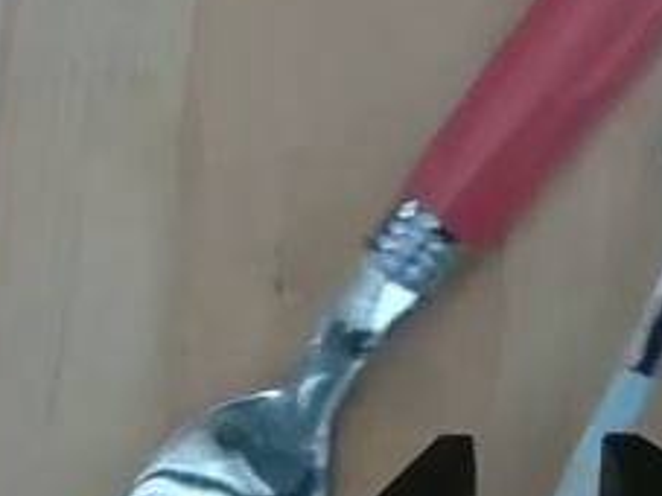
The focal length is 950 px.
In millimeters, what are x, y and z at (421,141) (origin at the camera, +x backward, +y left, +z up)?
(-131, -13, 15)

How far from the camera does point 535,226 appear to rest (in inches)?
4.90

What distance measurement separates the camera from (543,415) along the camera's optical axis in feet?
0.403

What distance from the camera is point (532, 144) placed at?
0.119 m

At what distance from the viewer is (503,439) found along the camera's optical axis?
0.124m

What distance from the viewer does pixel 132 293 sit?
0.470ft

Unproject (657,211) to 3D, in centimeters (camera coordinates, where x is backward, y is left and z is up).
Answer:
(-12.0, -4.3, 0.5)

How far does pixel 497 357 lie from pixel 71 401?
6.5 centimetres

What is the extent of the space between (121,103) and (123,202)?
15mm

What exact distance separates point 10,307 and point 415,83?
0.070 metres

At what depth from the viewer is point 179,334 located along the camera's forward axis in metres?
0.140

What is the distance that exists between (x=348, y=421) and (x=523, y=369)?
0.026 meters

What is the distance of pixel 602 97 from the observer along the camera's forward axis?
11.9cm

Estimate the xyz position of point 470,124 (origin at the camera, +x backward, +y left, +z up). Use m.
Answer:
(-0.121, -0.018, 0.016)

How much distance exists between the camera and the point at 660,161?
120mm

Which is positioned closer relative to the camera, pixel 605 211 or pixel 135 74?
pixel 605 211

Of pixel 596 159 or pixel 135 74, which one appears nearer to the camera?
pixel 596 159

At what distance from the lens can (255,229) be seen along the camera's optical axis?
138 millimetres
